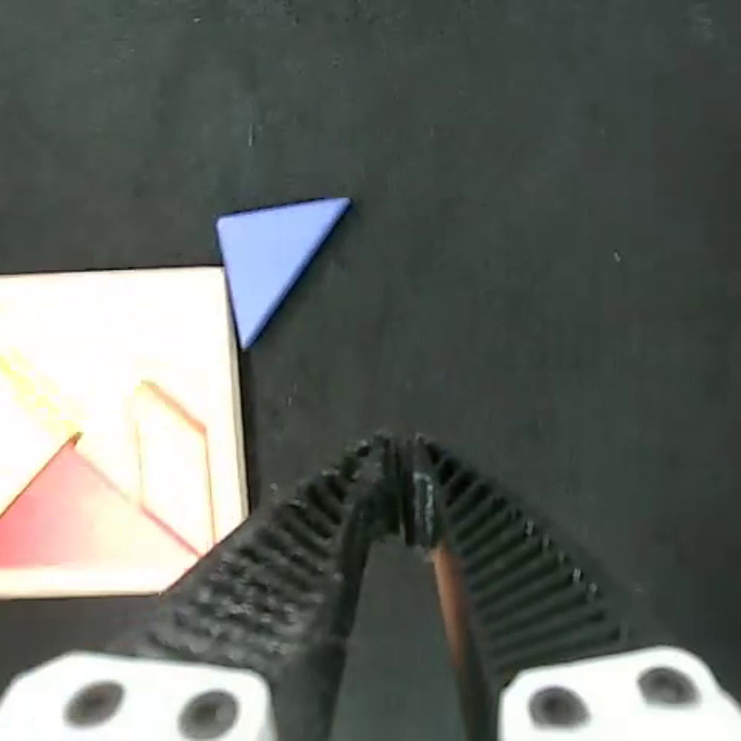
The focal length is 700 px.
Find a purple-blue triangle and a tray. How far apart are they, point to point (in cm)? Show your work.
Purple-blue triangle: pixel (270, 252), depth ≈ 25.5 cm
Tray: pixel (54, 315), depth ≈ 26.6 cm
Gap in the image plane ≈ 8.7 cm
Depth gap = 26.6 - 25.5 = 1.1 cm
Total distance = sqrt(gap in the image plane^2 + depth gap^2) = sqrt(8.7^2 + 1.1^2) = 8.8 cm
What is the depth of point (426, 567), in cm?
27.3
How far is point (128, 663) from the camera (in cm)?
7.8
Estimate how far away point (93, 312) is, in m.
0.265
